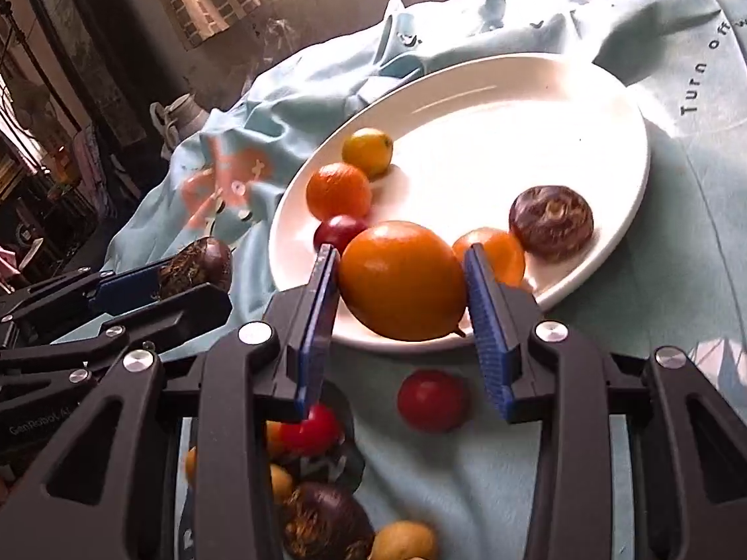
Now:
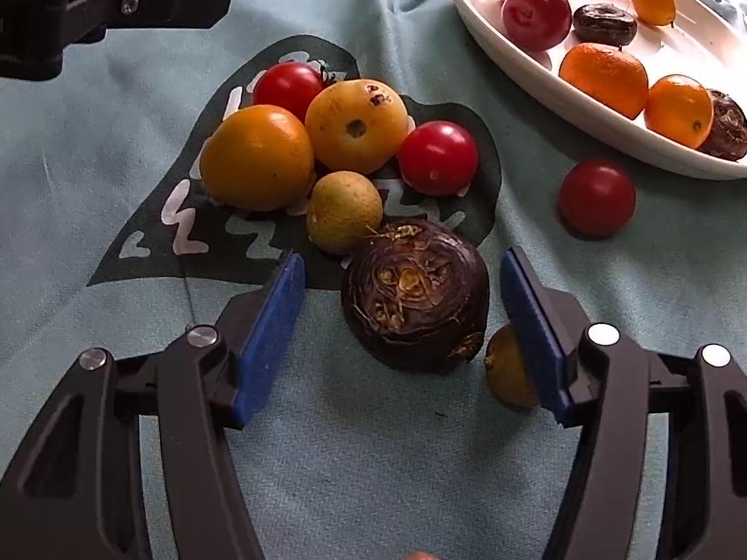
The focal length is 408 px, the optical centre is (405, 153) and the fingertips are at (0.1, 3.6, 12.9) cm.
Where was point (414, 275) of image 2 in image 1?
[302, 523]
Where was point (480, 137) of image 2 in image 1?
[338, 401]
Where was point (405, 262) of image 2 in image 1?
[296, 516]
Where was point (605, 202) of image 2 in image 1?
[431, 410]
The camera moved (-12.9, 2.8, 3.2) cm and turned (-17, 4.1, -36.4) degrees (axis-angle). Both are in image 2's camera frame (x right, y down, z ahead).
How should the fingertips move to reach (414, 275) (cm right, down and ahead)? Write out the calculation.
Match in image 1: (302, 523)
Lens distortion: too large to triangulate
Depth by eye ≈ 11.0 cm
Right of the camera = (x − centre x) × depth / focal length = (414 − 405) × 11.0 / 408 = 0.2 cm
Down from the camera = (y − centre y) × depth / focal length = (275 − 153) × 11.0 / 408 = 3.3 cm
Offset = (right, down, depth) − fingertips = (0.2, 3.3, 11.0) − (0.1, 3.6, 12.9) = (0.1, -0.3, -1.9) cm
Between the fingers? yes
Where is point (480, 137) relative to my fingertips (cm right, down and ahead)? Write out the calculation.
Match in image 1: (338, 401)
Lens distortion: too large to triangulate
Depth by eye ≈ 16.3 cm
Right of the camera = (x − centre x) × depth / focal length = (480 − 405) × 16.3 / 408 = 3.0 cm
Down from the camera = (y − centre y) × depth / focal length = (137 − 153) × 16.3 / 408 = -0.6 cm
Offset = (right, down, depth) − fingertips = (3.0, -0.6, 16.3) − (0.1, 3.6, 12.9) = (2.9, -4.2, 3.4) cm
Between the fingers? no
